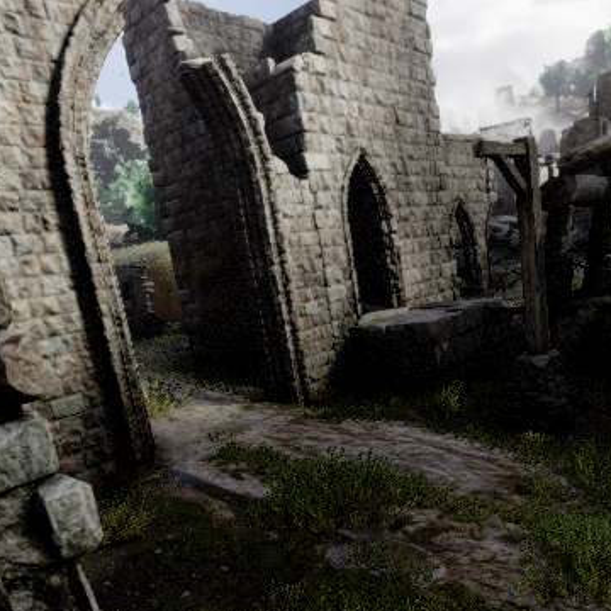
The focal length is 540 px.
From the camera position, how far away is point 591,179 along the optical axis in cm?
1086

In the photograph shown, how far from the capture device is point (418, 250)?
15.5 meters

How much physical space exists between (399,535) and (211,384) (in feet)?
27.6

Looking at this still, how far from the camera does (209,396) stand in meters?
12.4

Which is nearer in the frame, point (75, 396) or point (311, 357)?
point (75, 396)

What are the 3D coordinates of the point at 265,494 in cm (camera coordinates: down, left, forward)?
(267, 56, 732)

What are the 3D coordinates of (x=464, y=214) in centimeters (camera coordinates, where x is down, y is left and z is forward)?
(-312, -569, 1994)

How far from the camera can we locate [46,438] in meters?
2.79

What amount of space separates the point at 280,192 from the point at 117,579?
27.0ft

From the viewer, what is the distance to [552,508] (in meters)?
6.18

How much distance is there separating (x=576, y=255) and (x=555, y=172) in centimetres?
6529

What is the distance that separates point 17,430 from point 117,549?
182 inches

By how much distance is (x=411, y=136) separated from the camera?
614 inches

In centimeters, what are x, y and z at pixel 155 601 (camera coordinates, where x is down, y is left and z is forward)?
(313, 159, 539)

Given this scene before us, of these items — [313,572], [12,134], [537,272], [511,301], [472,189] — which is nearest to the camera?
[313,572]

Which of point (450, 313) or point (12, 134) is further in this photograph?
point (450, 313)

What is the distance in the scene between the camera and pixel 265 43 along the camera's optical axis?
19738mm

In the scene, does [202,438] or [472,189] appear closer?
[202,438]

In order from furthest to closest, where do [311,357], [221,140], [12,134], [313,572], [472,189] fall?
[472,189]
[311,357]
[221,140]
[12,134]
[313,572]

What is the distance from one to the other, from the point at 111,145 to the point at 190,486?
190ft

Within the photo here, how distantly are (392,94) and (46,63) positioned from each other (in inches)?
358

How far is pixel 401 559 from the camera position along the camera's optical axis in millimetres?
5581

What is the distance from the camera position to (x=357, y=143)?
13803 mm
